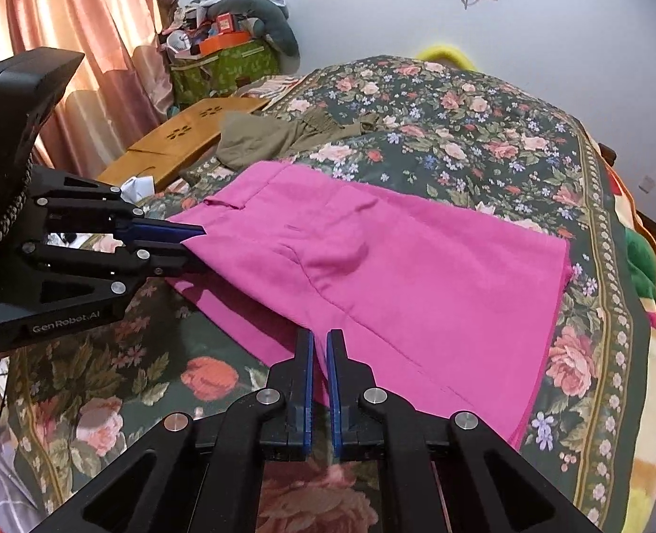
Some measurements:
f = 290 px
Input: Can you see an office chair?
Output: no
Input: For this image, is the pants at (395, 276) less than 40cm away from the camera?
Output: yes
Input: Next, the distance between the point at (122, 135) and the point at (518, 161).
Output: ~182.6cm
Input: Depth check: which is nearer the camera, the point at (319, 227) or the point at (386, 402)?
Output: the point at (386, 402)
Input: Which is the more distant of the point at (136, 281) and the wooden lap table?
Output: the wooden lap table
